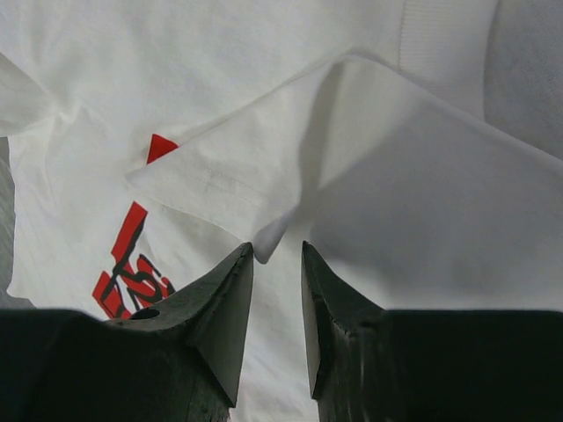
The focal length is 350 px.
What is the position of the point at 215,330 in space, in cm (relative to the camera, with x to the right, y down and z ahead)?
(-1.7, 2.8, 7.9)

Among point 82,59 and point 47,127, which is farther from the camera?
point 47,127

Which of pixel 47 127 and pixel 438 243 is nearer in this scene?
pixel 438 243

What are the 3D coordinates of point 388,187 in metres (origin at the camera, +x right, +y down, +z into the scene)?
(0.035, -0.008, 0.123)

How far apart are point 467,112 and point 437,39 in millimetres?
23

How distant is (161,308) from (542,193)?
4.22 inches

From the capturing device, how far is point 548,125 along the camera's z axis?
0.297 ft

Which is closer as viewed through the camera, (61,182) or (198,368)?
(198,368)

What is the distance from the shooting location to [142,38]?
15.4 centimetres

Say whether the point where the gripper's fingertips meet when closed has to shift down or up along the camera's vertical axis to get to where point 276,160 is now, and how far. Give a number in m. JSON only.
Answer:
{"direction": "up", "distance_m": 0.038}

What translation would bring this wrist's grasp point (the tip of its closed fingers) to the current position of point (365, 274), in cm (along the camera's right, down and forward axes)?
(3.7, 0.9, -0.5)

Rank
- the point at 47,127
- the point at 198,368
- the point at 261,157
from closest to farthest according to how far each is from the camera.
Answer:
the point at 198,368, the point at 261,157, the point at 47,127

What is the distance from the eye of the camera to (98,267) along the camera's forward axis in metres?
0.31

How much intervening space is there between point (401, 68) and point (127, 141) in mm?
149

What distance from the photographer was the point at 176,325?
63 millimetres

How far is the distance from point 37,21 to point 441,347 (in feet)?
0.67

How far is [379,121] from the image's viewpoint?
115 millimetres

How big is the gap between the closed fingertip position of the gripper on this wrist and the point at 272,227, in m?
0.01

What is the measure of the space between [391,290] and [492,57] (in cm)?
8.9

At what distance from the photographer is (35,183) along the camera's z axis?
27.4 centimetres

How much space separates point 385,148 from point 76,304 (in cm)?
40.6

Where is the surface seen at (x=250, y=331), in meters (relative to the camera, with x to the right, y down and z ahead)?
(-0.023, 0.075, 0.211)

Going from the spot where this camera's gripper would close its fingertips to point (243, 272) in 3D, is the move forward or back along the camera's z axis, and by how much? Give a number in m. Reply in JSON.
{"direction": "back", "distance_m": 0.030}

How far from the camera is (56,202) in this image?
280mm

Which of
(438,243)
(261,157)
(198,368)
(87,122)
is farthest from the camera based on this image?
(87,122)

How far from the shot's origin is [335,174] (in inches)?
5.20

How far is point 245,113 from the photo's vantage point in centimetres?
14.0
